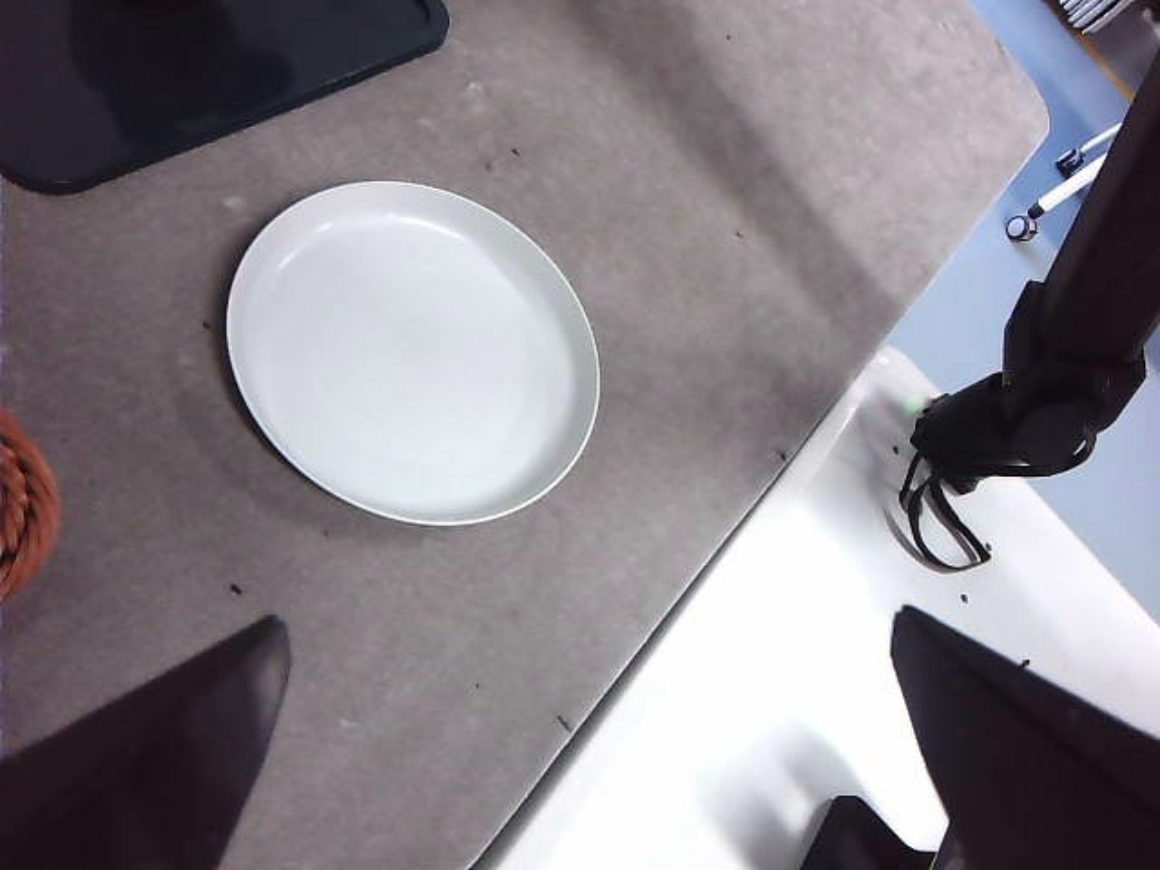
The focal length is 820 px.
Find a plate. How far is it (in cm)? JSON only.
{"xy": [419, 345], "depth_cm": 42.3}
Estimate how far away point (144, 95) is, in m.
0.400
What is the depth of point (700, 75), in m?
0.618
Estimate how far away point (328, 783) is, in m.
0.337
